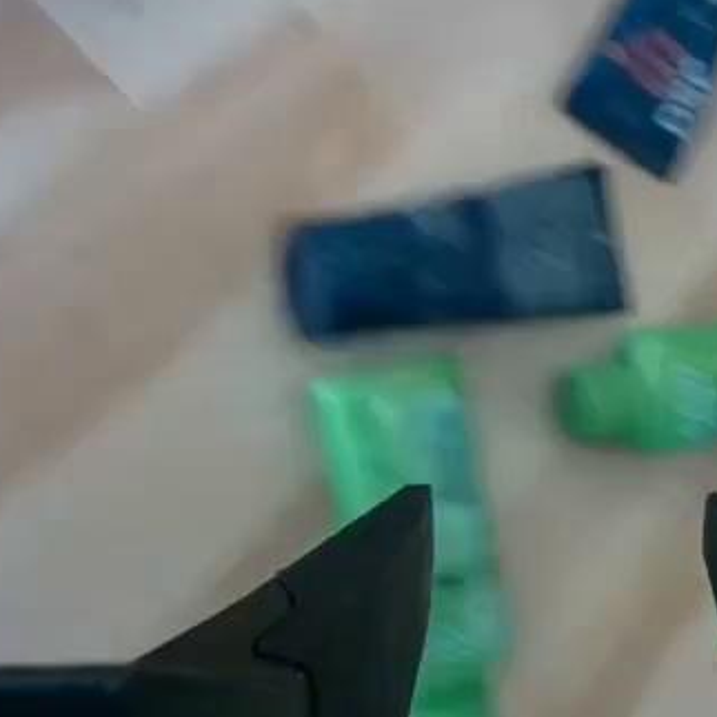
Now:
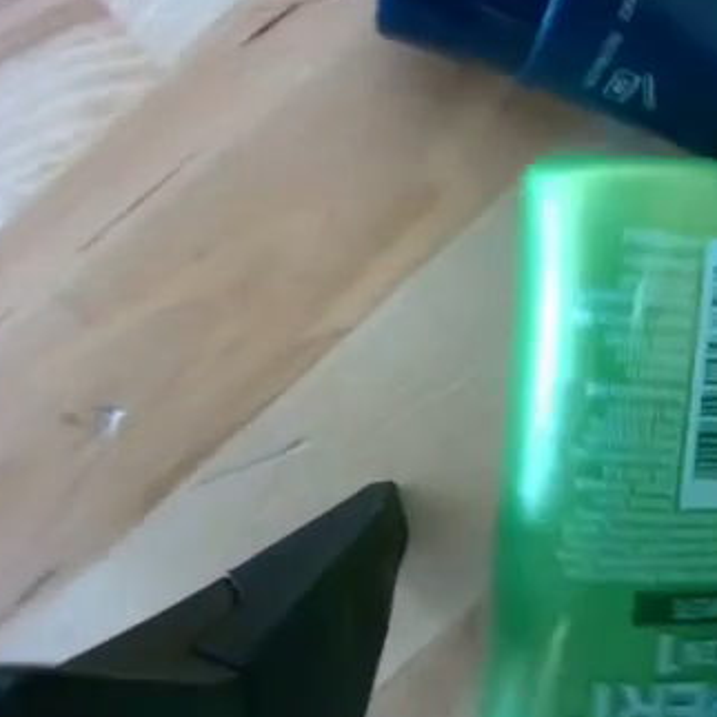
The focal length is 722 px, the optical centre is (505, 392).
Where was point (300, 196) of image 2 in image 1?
[259, 201]
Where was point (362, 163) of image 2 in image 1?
[292, 185]
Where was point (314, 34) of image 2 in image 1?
[263, 119]
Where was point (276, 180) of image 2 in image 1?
[246, 192]
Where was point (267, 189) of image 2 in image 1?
[241, 197]
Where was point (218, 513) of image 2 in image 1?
[215, 383]
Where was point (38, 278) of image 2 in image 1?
[103, 244]
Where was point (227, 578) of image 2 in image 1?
on the gripper
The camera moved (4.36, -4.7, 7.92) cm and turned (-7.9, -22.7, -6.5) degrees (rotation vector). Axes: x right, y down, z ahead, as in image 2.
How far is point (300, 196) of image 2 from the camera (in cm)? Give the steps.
Same point in image 1: (259, 201)
Lens distortion: small
With the camera's turn undone = (259, 201) rotated by (7.9, 22.7, 6.5) degrees = (578, 90)
Parallax in x = 578 - 300 = 278 px
Pixels from centre = 578 - 505 = 73 px
Depth = (focal length · move right - pixels from centre · move ahead) / parallax = (722 · 4.36 - 73 · 7.92) / 278 = (3147.92 - 578.16) / 278 = 2569.76 / 278 = 9.2 cm
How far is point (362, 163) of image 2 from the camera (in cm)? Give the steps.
Same point in image 1: (292, 185)
Lens distortion: small
With the camera's turn undone = (292, 185) rotated by (7.9, 22.7, 6.5) degrees = (612, 72)
Parallax in x = 612 - 362 = 250 px
Pixels from centre = 612 - 505 = 107 px
Depth = (focal length · move right - pixels from centre · move ahead) / parallax = (722 · 4.36 - 107 · 7.92) / 250 = (3147.92 - 847.44) / 250 = 2300.48 / 250 = 9.2 cm
